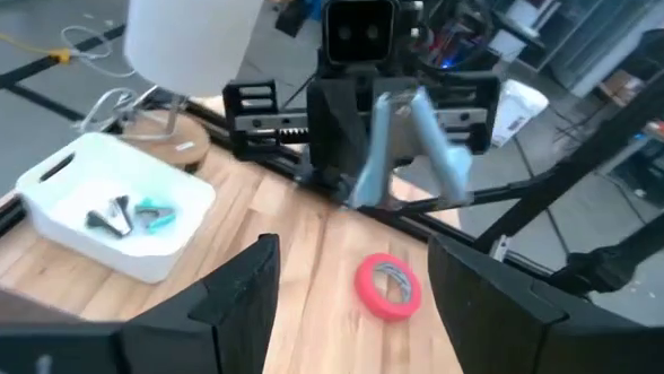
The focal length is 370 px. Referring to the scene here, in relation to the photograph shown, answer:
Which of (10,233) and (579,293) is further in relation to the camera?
(579,293)

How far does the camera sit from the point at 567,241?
303.8 cm

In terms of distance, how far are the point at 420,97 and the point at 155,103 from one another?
650mm

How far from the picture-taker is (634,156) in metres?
4.802

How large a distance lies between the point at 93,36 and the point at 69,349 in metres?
2.785

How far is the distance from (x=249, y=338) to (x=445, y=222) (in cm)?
83.7

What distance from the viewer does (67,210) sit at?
47.4cm

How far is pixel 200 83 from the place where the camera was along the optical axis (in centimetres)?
50.0

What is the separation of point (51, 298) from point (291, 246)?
33.1 centimetres

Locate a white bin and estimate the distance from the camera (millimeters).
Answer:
(67,187), 481 millimeters

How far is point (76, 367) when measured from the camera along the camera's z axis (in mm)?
35

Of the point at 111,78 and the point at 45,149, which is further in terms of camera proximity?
the point at 111,78

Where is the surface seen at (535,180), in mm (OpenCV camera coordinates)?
(368, -12, 666)

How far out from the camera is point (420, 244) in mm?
778

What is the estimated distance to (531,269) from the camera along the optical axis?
866 millimetres

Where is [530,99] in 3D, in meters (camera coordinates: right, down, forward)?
(1.867, -0.819, 3.475)

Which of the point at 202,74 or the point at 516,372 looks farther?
the point at 202,74

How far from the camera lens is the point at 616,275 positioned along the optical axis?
0.755 m
